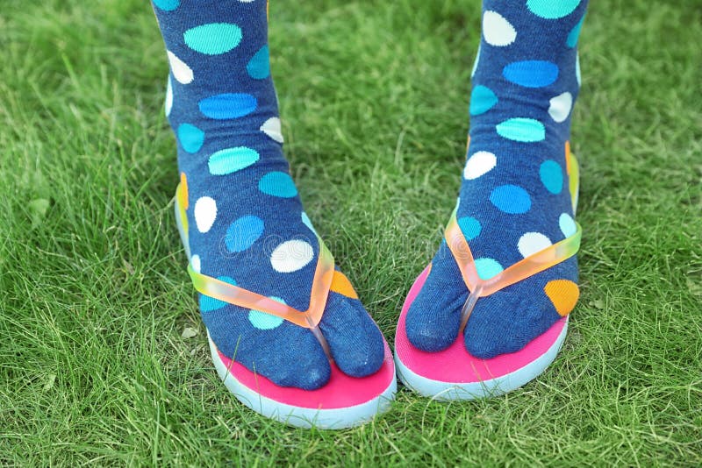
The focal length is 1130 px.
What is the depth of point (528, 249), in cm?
68.1
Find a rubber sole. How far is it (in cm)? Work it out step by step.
Location: (288, 409)
Endpoints: (175, 222), (351, 427)
Span in pixels = √((351 − 175)² + (427 − 222)²) = 270 px
Real span ≈ 15.3 cm
Depth = focal length × real span ÷ span in pixels = 1130 × 15.3 ÷ 270 = 64.0 cm
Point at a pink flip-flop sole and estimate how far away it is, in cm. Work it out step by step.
Location: (311, 403)
Endpoints: (227, 387), (390, 400)
Span in pixels = √((390 − 227)² + (400 − 387)²) = 164 px
Real span ≈ 9.3 cm
Depth = focal length × real span ÷ span in pixels = 1130 × 9.3 ÷ 164 = 64.1 cm
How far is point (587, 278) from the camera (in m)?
0.73
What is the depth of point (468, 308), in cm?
66.3
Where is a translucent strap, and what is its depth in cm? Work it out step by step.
Location: (266, 301)
Endpoints: (189, 265), (325, 305)
Span in pixels = √((325 − 189)² + (305 − 265)²) = 142 px
Real span ≈ 8.4 cm
Depth = focal length × real span ÷ span in pixels = 1130 × 8.4 ÷ 142 = 66.8 cm
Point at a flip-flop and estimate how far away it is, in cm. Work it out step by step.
Location: (456, 358)
Endpoints: (433, 397), (577, 166)
Span in pixels = √((577 − 433)² + (397 − 166)²) = 272 px
Real span ≈ 15.9 cm
Depth = focal length × real span ÷ span in pixels = 1130 × 15.9 ÷ 272 = 66.1 cm
